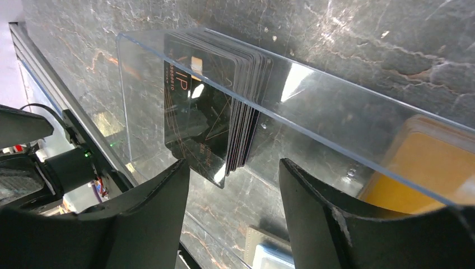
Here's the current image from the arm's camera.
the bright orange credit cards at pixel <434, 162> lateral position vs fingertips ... 87 millimetres right
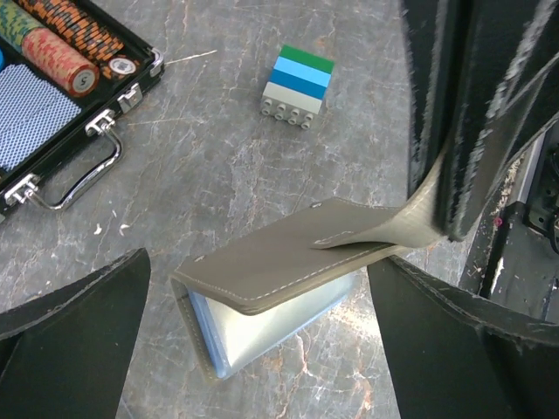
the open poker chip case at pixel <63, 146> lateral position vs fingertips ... 189 millimetres left
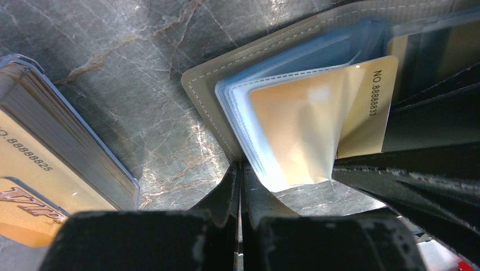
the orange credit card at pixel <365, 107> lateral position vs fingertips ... 54 millimetres right
